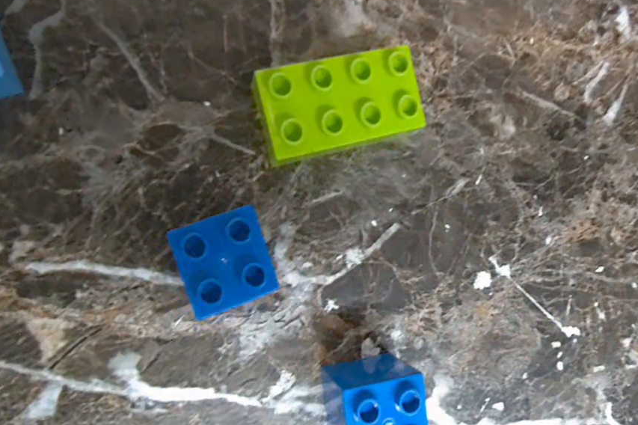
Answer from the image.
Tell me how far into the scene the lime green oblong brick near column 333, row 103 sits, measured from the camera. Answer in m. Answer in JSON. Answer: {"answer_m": 0.195}
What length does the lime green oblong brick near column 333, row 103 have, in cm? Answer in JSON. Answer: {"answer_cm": 6.4}
